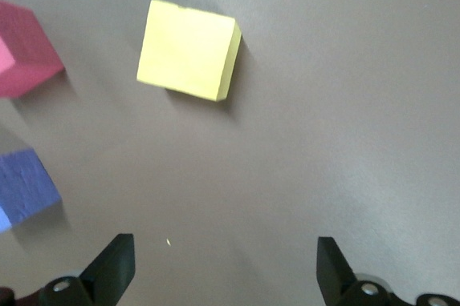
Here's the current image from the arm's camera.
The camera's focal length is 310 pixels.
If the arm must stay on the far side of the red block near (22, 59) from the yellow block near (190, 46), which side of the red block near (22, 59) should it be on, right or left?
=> left
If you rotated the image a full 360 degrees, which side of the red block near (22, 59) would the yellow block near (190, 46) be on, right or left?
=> right
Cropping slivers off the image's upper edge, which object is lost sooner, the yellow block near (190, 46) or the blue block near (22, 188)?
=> the yellow block
